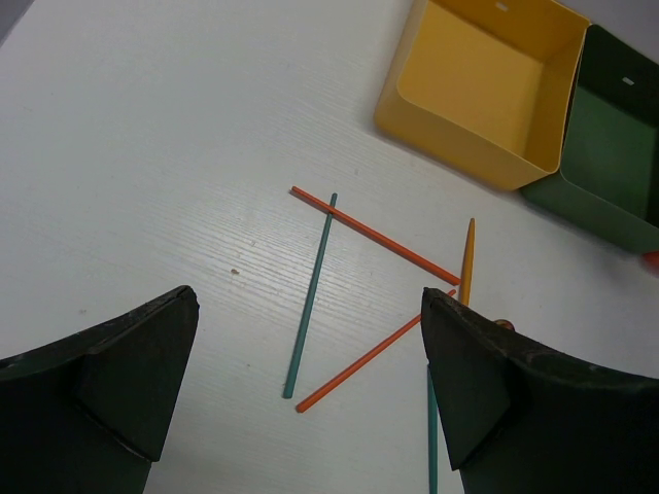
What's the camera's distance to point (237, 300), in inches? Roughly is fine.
It's 13 in away.

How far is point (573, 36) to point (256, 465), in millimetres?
roughly 550 mm

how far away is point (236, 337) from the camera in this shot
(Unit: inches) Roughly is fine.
I'd say 13 in.

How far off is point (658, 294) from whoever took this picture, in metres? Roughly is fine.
Roughly 0.47 m.

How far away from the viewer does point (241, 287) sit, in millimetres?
345 mm or so.

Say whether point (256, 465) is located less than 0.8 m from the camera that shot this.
Yes

